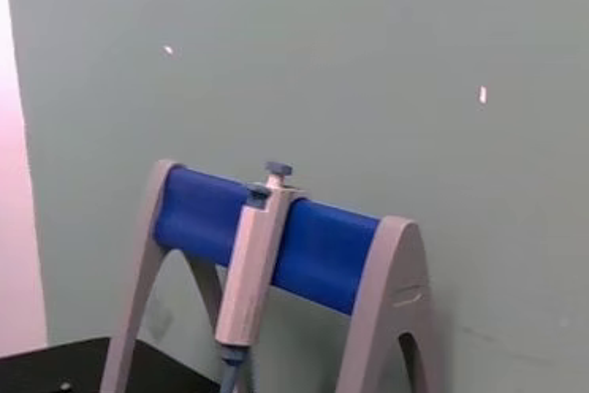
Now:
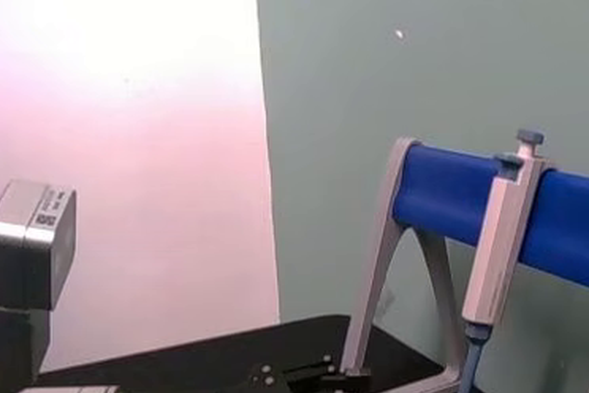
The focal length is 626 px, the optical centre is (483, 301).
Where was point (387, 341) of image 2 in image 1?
[164, 363]
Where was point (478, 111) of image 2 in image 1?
[249, 135]
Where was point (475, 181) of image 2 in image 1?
[233, 207]
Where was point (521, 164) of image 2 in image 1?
[269, 193]
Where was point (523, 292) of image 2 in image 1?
[296, 311]
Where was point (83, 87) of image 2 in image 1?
out of view
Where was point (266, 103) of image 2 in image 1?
[24, 107]
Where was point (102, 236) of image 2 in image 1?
out of view
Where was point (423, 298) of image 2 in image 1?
[202, 318]
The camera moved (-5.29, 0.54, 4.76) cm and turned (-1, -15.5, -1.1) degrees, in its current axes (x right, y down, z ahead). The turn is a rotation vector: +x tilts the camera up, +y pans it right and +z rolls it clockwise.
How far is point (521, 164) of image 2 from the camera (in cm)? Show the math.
In image 1: (269, 193)
Lens distortion: small
With the camera's turn undone = (269, 193) rotated by (1, 15.5, 1.1) degrees = (448, 185)
Parallax in x = 448 − 521 = -73 px
Pixels from centre = 448 − 483 = -35 px
Depth = (focal length × move right − pixels from centre × move ahead) / parallax = (626 × (-5.29) − (-35) × 4.76) / (-73) = (-3311.54 − (-166.6)) / (-73) = -3144.94 / (-73) = 43.1 cm
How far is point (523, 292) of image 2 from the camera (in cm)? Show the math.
In image 1: (296, 311)
Lens distortion: small
With the camera's turn undone = (296, 311) rotated by (1, 15.5, 1.1) degrees = (471, 298)
Parallax in x = 471 − 523 = -52 px
Pixels from centre = 471 − 483 = -12 px
Depth = (focal length × move right − pixels from centre × move ahead) / parallax = (626 × (-5.29) − (-12) × 4.76) / (-52) = (-3311.54 − (-57.12)) / (-52) = -3254.42 / (-52) = 62.6 cm
